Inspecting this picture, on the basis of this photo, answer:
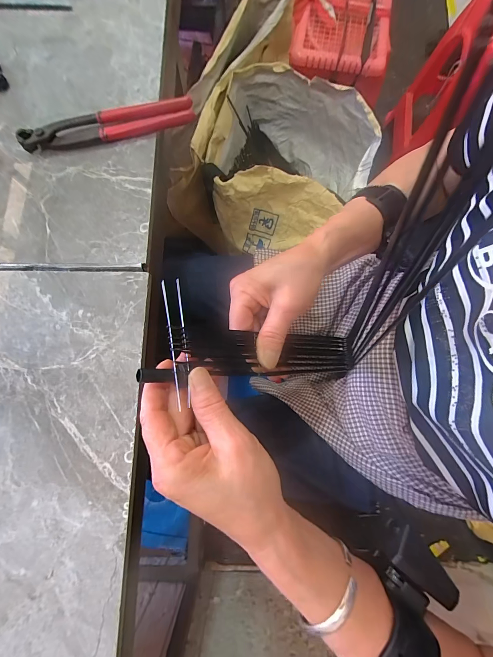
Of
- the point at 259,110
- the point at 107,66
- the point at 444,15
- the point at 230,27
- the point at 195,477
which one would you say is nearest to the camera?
the point at 195,477

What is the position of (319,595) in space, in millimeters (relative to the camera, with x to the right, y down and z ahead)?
(47, 169, 180)

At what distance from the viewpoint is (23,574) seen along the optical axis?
0.254m

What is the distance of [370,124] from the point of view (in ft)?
1.771

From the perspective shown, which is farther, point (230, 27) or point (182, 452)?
point (230, 27)

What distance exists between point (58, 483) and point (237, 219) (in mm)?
483

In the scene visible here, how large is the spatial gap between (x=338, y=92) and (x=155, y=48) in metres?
0.354

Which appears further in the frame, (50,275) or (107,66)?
(107,66)

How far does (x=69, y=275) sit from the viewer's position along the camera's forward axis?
0.312 metres

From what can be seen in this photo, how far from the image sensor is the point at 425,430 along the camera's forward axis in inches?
10.87

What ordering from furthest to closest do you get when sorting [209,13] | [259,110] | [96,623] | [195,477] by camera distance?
[209,13], [259,110], [96,623], [195,477]

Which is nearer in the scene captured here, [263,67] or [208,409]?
[208,409]

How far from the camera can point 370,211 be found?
11.23 inches

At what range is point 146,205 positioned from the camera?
32.5 cm

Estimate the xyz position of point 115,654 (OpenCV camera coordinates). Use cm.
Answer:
(-11.3, 28.1, 24.4)

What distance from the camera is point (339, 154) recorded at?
643 millimetres

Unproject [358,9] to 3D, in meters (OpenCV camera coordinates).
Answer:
(0.281, -0.803, 0.714)

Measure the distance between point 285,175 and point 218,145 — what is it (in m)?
0.151

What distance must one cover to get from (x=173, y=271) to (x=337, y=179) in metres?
0.475

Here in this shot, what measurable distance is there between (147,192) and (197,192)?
26.9 centimetres

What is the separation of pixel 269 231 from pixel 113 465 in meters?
0.465

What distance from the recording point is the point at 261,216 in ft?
1.770

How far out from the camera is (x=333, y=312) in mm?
444
